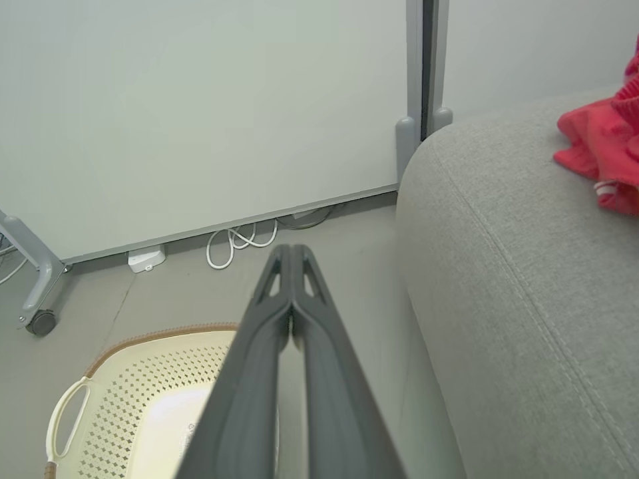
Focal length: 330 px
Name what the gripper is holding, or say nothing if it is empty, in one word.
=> Nothing
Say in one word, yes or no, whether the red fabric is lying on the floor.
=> No
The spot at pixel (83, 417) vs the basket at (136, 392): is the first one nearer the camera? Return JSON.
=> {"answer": true}
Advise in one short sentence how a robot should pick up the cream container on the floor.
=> Grip it by its side handle or rim and lift it slowly, keeping it level.
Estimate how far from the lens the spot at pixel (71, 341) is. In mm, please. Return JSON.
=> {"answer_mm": 705}
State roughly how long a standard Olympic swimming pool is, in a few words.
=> About 50 metres
